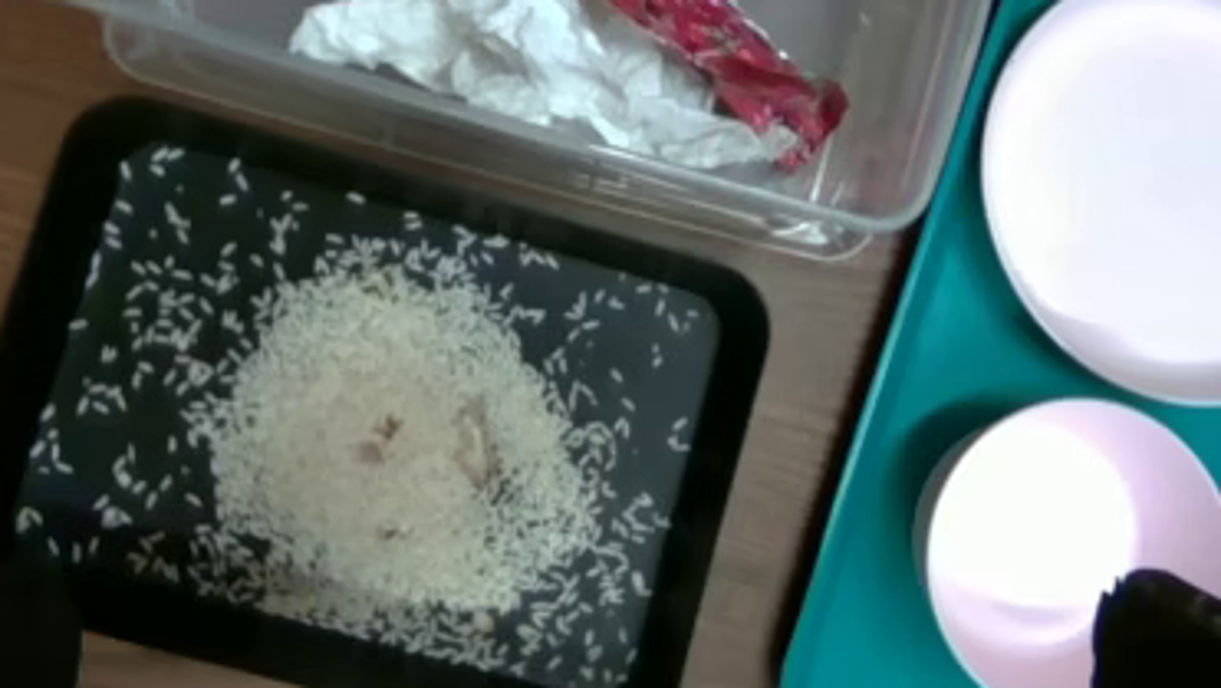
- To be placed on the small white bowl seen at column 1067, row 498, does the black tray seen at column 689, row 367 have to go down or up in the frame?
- down
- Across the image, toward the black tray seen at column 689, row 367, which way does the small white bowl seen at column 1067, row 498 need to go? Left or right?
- left
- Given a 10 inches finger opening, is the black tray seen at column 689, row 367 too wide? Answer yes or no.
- no
